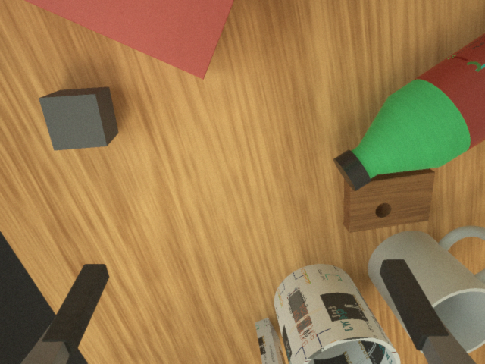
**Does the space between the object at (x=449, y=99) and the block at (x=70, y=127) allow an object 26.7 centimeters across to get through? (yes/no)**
No

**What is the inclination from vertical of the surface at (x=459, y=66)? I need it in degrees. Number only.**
20

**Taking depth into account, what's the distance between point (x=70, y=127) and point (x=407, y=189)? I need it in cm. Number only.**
27.0

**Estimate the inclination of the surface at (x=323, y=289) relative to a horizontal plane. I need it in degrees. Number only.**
89

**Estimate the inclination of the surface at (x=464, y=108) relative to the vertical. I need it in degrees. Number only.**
67

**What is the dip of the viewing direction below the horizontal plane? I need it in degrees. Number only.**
66

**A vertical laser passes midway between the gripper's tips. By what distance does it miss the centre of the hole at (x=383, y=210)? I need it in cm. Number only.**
15.2

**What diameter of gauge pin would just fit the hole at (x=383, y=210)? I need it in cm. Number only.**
1.5

